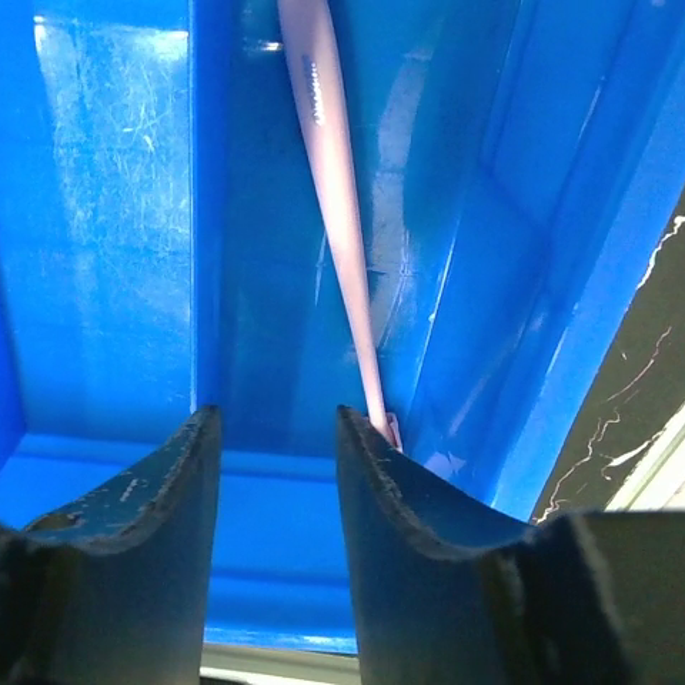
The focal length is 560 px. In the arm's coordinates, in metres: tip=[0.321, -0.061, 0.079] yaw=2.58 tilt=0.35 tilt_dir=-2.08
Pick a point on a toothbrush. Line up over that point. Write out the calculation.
Toothbrush: at (307, 34)
Going straight down, the gripper lands at: (285, 311)
Gap right in the picture ≈ 0.007 m
Gap up in the picture ≈ 0.090 m
Picture right, in the arm's axes = (cos(yaw), sin(yaw)) = (cos(2.58), sin(2.58)) = (-0.846, 0.533)
Picture up, in the arm's axes = (-sin(yaw), cos(yaw)) = (-0.533, -0.846)
Move = gap right * picture right + gap up * picture up = 0.007 * (-0.846, 0.533) + 0.090 * (-0.533, -0.846) = (-0.054, -0.072) m
New position = tip + move = (0.321, -0.061) + (-0.054, -0.072) = (0.267, -0.133) m
Distance to move = sqrt((-0.054)^2 + (-0.072)^2) = 0.090 m
Lined up before moving (within 0.02 m)? 0.090 >= 0.02, so no
